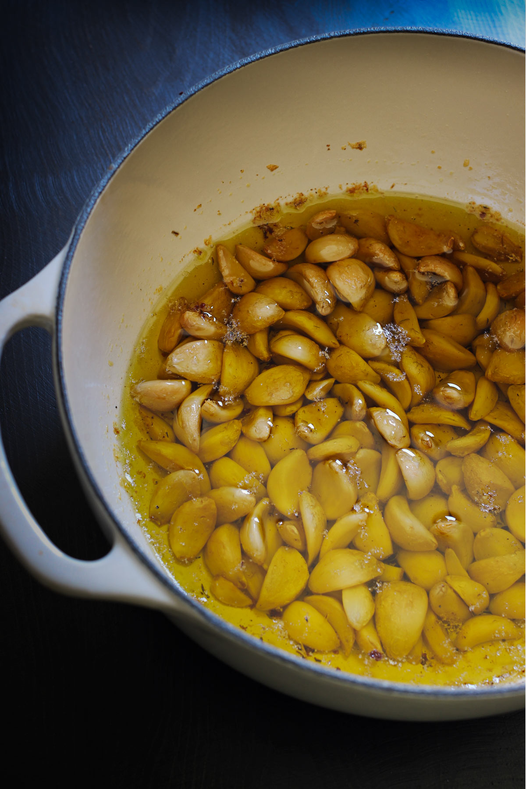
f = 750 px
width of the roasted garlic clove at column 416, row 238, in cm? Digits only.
1.4

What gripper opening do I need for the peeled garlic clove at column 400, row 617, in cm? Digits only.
1.7

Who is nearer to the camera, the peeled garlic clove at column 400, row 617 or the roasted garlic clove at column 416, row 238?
peeled garlic clove

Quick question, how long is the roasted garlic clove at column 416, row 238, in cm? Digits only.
2.9

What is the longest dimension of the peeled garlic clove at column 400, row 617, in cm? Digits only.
2.8

